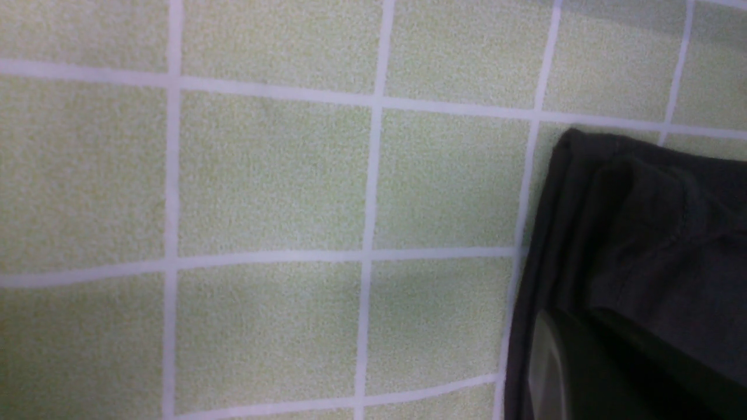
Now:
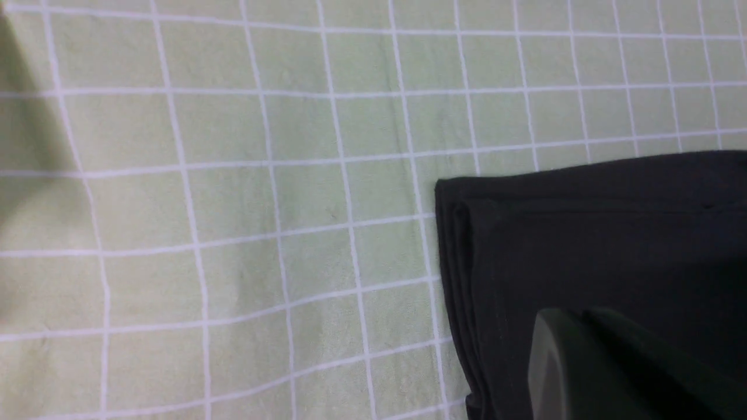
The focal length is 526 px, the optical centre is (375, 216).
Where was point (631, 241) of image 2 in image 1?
out of view
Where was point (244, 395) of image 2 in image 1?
out of view
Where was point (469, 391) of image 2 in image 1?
out of view
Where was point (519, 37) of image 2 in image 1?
out of view
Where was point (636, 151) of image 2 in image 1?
out of view
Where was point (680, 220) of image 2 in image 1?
out of view
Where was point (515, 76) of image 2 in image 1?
out of view
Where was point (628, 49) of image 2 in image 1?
out of view
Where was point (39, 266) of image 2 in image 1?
out of view
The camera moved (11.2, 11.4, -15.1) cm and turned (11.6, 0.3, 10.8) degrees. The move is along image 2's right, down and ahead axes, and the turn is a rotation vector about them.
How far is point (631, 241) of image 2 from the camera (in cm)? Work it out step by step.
Same point in image 1: out of view, so can't triangulate
Depth ≈ 38.5 cm
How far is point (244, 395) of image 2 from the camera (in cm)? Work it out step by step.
Same point in image 1: out of view, so can't triangulate
Depth ≈ 27.5 cm
